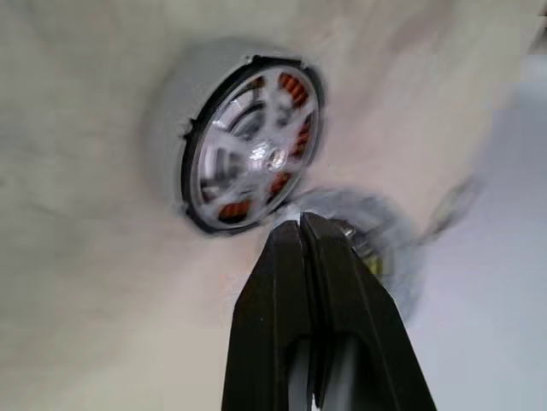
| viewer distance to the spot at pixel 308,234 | 79 millimeters |
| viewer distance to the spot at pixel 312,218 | 84 millimeters |
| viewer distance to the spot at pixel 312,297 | 67 millimeters |
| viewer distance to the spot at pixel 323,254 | 71 millimeters |
